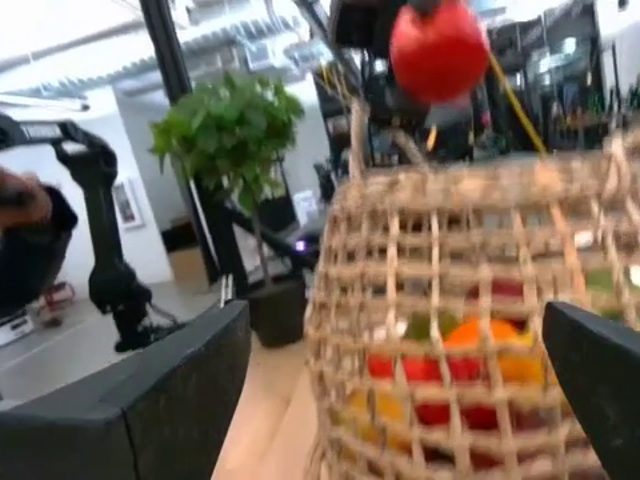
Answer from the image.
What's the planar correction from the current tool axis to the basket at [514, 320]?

Move the gripper 70 millimeters to the right and 66 millimeters down.

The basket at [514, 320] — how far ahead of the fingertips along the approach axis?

The basket at [514, 320] is 108 millimeters ahead.

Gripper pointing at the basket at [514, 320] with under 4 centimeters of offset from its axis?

Nope

